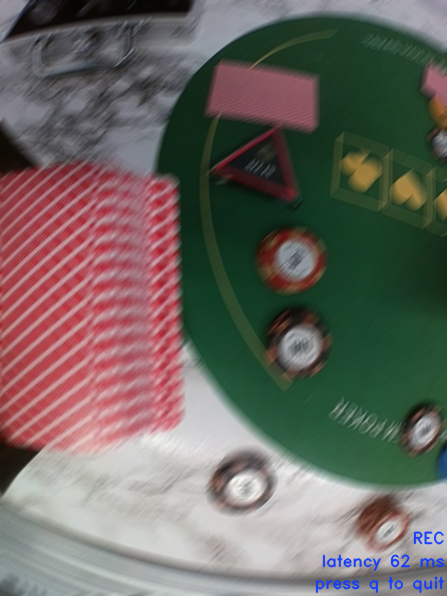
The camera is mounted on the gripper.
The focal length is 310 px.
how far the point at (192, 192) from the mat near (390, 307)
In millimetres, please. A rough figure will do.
167 millimetres
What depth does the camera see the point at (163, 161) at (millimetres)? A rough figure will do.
215 millimetres
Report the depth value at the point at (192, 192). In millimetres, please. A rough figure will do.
213 millimetres
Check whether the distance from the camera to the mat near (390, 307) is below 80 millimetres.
nope
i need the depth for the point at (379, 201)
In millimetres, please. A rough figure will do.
213 millimetres
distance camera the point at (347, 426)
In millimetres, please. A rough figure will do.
203 millimetres
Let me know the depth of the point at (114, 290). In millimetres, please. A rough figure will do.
61 millimetres
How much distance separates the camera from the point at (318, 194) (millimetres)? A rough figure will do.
213 millimetres
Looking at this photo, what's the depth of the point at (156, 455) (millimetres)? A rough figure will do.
205 millimetres
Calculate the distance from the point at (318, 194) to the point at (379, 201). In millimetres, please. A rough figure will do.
51 millimetres
